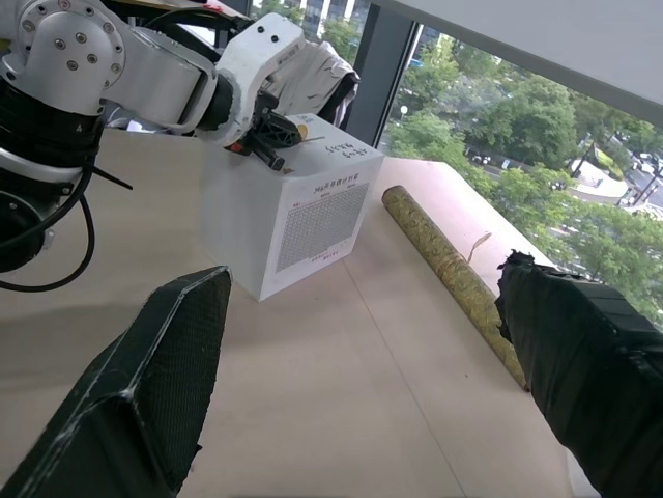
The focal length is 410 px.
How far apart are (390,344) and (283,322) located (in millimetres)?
110

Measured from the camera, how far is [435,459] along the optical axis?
324mm

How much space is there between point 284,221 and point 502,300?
0.940ft

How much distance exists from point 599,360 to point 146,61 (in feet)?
0.902

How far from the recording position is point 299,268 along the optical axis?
1.438ft

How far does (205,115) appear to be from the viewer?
0.304m

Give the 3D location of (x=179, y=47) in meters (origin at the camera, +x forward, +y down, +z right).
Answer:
(0.277, -0.136, -0.099)

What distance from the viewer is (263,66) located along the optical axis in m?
0.311

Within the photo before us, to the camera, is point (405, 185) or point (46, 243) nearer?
point (46, 243)

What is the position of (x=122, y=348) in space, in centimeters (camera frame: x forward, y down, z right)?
(6.4, 1.6, -3.2)

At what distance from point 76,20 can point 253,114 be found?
5.33 inches

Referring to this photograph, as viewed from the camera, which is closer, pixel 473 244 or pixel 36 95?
pixel 36 95

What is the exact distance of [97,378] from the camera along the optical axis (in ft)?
0.196

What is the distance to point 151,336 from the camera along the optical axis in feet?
0.215

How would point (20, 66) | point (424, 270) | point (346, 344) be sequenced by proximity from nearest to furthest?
point (20, 66), point (346, 344), point (424, 270)

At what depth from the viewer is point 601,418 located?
6.7 centimetres

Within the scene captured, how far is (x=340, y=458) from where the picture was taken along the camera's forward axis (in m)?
0.307

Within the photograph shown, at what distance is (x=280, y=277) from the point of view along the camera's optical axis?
421 mm

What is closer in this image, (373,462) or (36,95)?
(36,95)

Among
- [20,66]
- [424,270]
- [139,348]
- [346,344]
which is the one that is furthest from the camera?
[424,270]

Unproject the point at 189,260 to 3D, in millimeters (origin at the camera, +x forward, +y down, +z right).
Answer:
(442, 14, -148)

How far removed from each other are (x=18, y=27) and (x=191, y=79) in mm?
93

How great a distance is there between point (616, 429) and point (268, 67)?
318 millimetres
